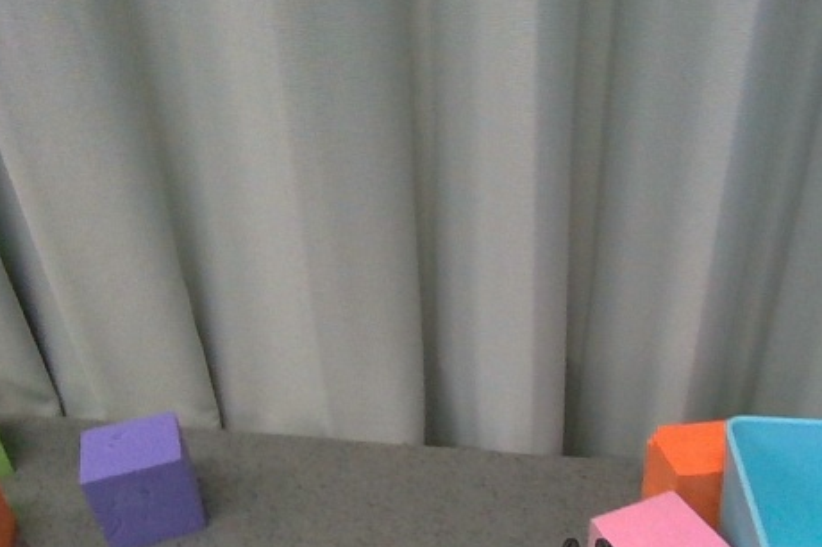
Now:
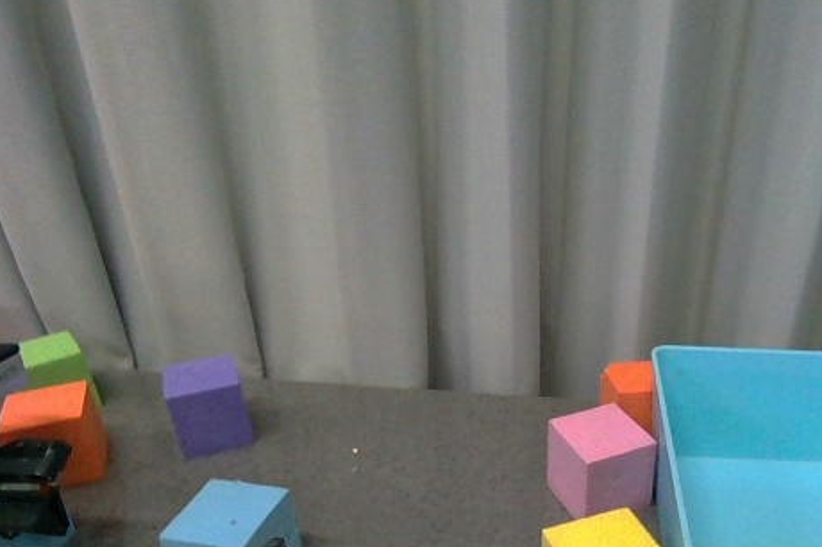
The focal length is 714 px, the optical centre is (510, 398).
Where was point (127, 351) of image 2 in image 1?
[50, 392]
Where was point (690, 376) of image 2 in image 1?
[775, 454]
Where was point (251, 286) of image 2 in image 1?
[201, 319]
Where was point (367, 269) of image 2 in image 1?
[348, 301]
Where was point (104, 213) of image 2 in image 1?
[9, 226]
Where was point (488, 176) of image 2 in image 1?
[506, 185]
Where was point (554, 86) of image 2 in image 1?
[593, 68]
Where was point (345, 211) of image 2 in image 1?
[319, 230]
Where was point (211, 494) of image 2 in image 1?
out of view
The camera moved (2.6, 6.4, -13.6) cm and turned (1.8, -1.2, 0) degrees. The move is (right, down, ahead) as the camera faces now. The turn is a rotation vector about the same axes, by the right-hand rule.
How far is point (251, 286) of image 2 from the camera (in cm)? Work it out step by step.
Match in image 1: (201, 319)
Lens distortion: small
Without the rotation = (201, 319) rotated by (-1.8, 1.2, 0) degrees = (219, 342)
Disparity in y = 342 − 286 = 56 px
Pixels from centre = 342 − 398 = -56 px
Depth = (focal length × move down − pixels from centre × move ahead) / disparity = (714 × 6.4 − (-56) × (-13.6)) / 56 = (4569.6 − 761.6) / 56 = 3808 / 56 = 68.0 cm
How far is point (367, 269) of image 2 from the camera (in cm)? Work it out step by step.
Match in image 1: (348, 301)
Lens distortion: small
Without the rotation = (348, 301) rotated by (-1.8, 1.2, 0) degrees = (364, 324)
Disparity in y = 324 − 269 = 55 px
Pixels from centre = 324 − 398 = -74 px
Depth = (focal length × move down − pixels from centre × move ahead) / disparity = (714 × 6.4 − (-74) × (-13.6)) / 55 = (4569.6 − 1006.4) / 55 = 3563.2 / 55 = 64.8 cm
